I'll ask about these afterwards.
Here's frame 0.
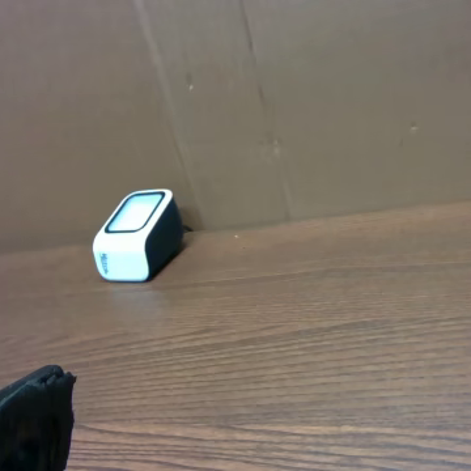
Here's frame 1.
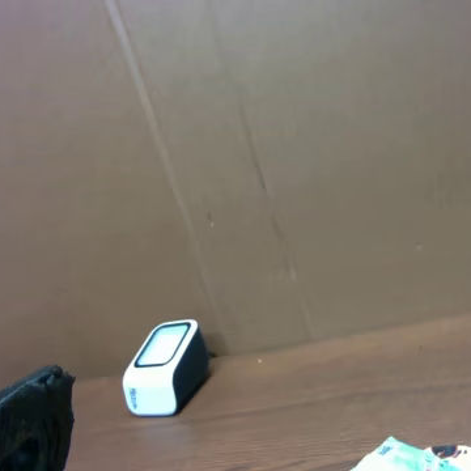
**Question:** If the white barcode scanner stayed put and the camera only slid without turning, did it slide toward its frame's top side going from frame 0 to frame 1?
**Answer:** yes

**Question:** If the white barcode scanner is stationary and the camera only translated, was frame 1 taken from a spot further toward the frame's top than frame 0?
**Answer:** yes

